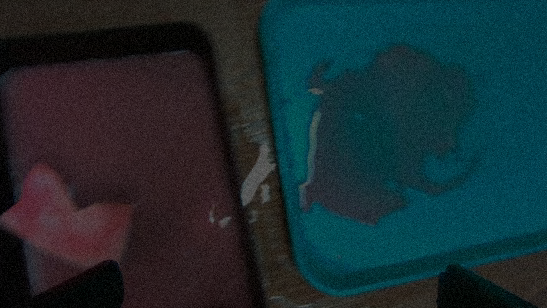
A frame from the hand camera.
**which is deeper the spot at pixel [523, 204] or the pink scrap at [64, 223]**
The spot at pixel [523, 204] is deeper.

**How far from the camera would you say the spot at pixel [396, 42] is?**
Approximately 34.9 centimeters.

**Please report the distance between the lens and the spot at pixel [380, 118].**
I'd estimate 33.5 centimeters.

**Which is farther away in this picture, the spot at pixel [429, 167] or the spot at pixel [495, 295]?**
My answer is the spot at pixel [429, 167].

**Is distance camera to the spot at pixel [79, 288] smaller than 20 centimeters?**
Yes.

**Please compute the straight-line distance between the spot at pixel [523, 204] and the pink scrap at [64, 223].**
Around 45.0 centimeters, point to point.

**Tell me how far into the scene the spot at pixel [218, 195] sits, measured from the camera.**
29.7 centimeters from the camera.

